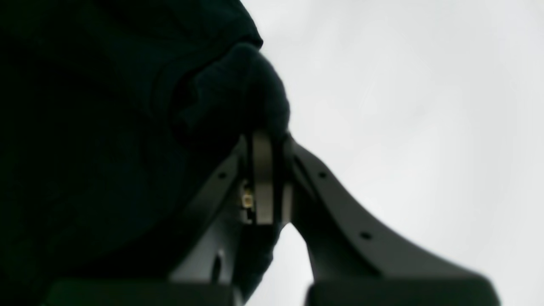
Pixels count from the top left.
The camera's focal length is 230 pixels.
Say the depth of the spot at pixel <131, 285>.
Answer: ~3.8 cm
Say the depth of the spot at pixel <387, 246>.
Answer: ~5.3 cm
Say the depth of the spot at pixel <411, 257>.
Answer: ~5.0 cm
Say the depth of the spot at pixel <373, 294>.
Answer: ~3.7 cm
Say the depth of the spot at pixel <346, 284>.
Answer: ~3.7 cm
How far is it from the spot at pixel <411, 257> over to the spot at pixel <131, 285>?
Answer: ~5.4 cm
